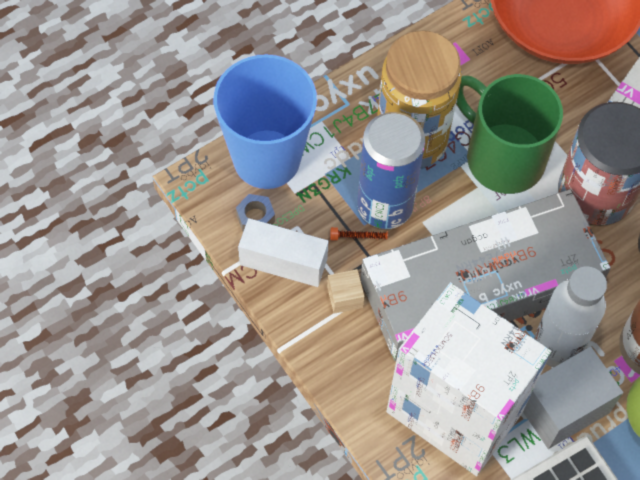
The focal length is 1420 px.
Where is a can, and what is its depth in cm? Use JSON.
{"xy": [390, 169], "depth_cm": 121.4}
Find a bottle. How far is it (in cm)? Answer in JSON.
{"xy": [572, 315], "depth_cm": 117.4}
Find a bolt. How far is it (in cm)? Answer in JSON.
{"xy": [356, 234], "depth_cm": 131.4}
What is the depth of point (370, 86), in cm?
139.1
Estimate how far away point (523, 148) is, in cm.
126.2
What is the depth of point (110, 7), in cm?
229.2
